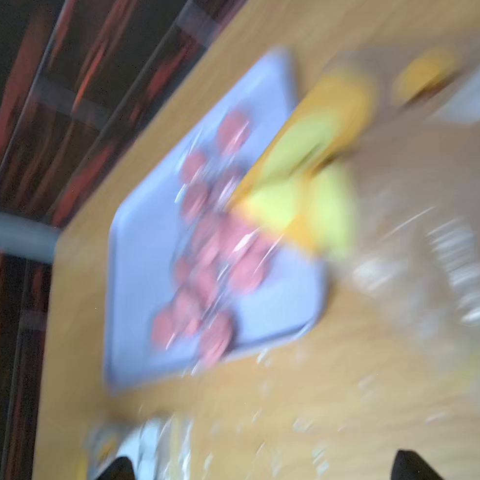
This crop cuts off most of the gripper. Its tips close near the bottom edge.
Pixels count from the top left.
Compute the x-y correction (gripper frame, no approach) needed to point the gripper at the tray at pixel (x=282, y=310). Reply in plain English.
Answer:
In the gripper frame, pointing the fingers straight at the tray at pixel (x=282, y=310) calls for a shift of 1.9 centimetres right and 5.1 centimetres down.
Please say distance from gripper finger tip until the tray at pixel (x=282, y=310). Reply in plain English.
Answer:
From the end effector fingertips to the tray at pixel (x=282, y=310) it is 18.4 centimetres.
